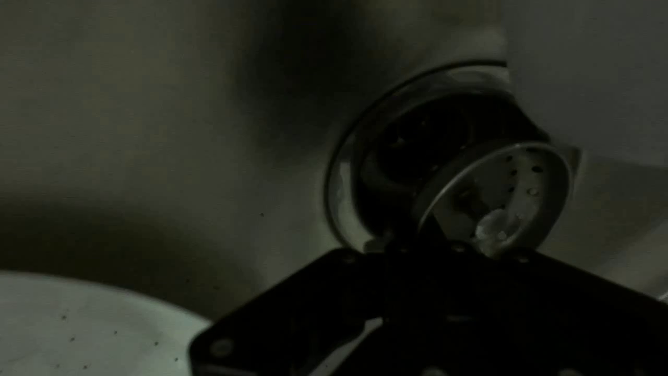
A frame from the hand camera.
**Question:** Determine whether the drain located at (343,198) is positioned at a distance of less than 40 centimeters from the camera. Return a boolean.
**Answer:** True

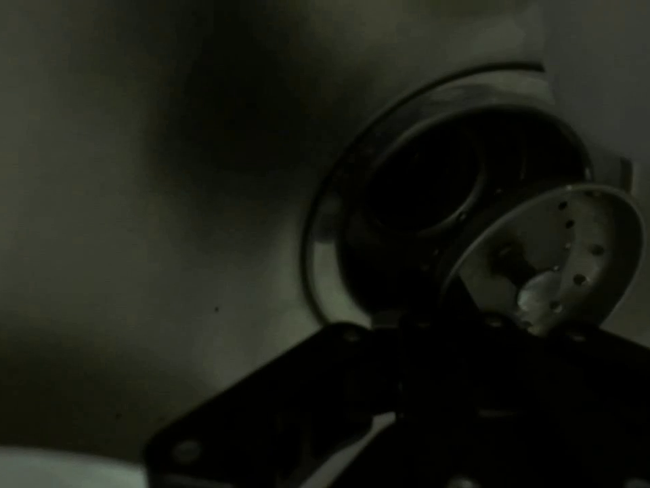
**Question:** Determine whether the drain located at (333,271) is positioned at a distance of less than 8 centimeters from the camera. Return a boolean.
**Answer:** False

